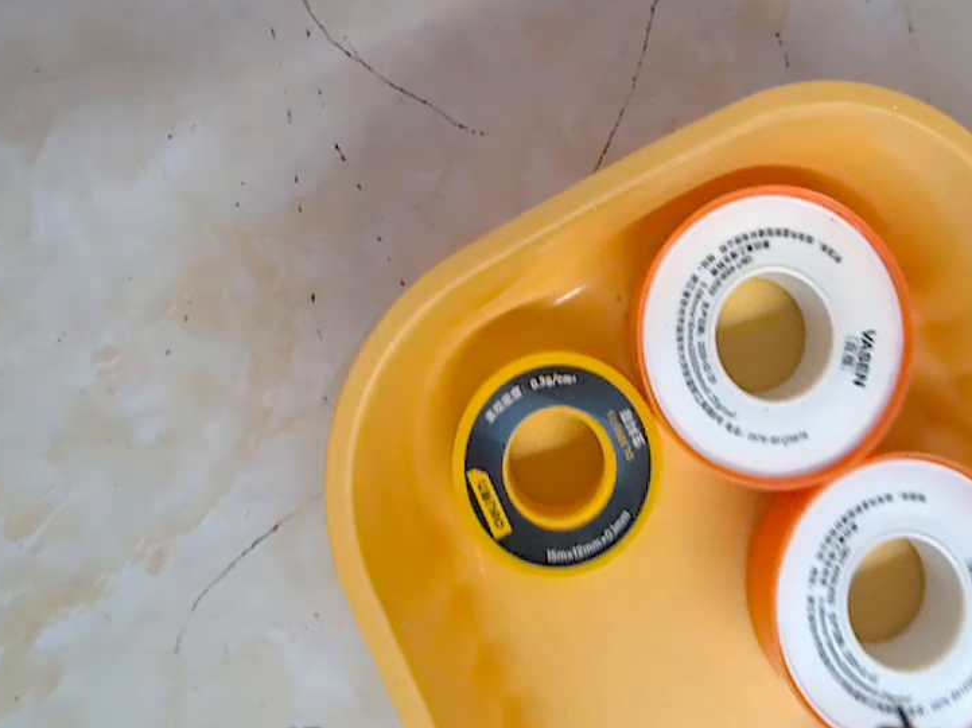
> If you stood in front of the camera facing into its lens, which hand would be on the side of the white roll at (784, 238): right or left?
left
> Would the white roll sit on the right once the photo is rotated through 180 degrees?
no
